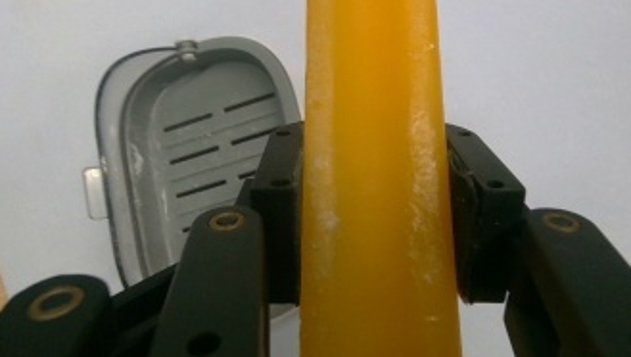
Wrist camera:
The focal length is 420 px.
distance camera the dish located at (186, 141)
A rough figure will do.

roughly 0.20 m

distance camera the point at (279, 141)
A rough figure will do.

roughly 0.11 m

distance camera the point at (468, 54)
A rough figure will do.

roughly 0.24 m

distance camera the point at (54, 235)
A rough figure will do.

roughly 0.22 m

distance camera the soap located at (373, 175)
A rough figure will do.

roughly 0.09 m

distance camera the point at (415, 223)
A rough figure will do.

roughly 0.08 m

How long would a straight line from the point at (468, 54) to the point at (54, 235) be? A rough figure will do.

roughly 0.25 m

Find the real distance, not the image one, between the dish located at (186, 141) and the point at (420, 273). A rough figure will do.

roughly 0.15 m

